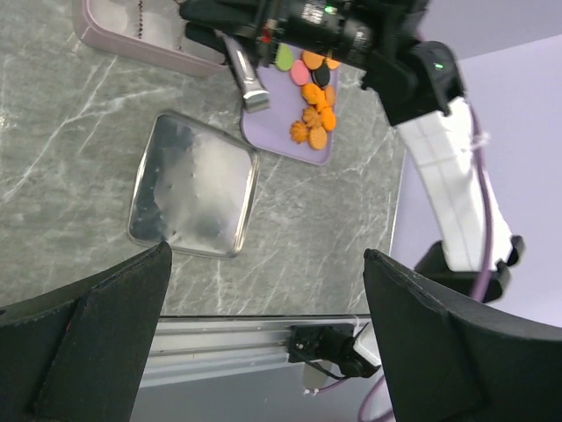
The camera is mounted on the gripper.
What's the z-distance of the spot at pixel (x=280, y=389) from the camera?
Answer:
Maybe 0.644 meters.
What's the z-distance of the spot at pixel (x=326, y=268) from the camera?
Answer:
Maybe 0.721 meters.
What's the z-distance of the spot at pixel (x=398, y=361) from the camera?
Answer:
Maybe 0.106 meters.
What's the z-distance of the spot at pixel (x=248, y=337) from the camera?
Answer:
Maybe 0.588 meters.
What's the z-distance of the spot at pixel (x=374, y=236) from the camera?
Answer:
Maybe 0.843 meters.
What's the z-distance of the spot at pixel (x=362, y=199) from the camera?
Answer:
Maybe 0.796 meters.
